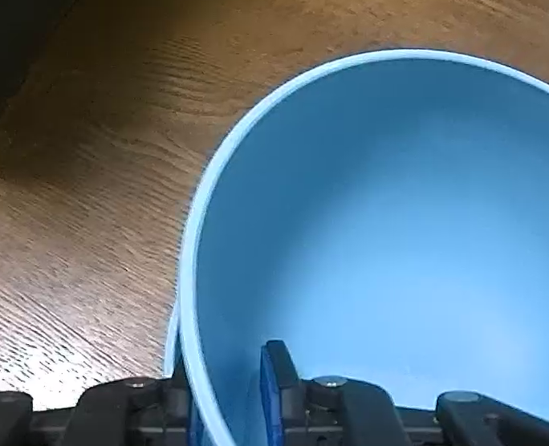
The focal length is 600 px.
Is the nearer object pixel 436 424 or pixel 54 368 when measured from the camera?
pixel 436 424

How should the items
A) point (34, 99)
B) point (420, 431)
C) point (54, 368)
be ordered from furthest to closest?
point (34, 99) → point (54, 368) → point (420, 431)

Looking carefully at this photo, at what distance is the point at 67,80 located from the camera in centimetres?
32.7

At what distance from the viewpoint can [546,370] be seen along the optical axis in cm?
18.6

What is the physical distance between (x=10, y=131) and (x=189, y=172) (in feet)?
0.341

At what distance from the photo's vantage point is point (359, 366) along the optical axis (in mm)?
194

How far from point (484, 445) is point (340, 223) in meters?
0.118

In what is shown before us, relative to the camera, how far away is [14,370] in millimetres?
249

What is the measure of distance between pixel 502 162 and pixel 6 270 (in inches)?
8.87

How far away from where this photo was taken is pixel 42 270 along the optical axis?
0.893 ft

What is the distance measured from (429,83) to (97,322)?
0.587 ft

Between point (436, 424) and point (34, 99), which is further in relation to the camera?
point (34, 99)

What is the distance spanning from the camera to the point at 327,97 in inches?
6.52

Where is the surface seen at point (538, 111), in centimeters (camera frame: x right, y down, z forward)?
(8.4, -3.5, 17.5)

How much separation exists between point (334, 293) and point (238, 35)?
8.50 inches

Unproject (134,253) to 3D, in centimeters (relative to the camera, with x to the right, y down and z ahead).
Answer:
(-6.7, 1.5, 28.2)

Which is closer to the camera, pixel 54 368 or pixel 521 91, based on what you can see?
pixel 521 91

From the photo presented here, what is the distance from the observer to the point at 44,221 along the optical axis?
0.933 ft

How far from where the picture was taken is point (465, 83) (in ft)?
0.577

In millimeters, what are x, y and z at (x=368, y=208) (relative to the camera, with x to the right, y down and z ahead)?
(31, -5, 196)

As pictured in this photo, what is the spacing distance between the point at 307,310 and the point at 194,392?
0.085 meters

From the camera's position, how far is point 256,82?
0.340 meters

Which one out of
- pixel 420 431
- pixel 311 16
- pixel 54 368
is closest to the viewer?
pixel 420 431
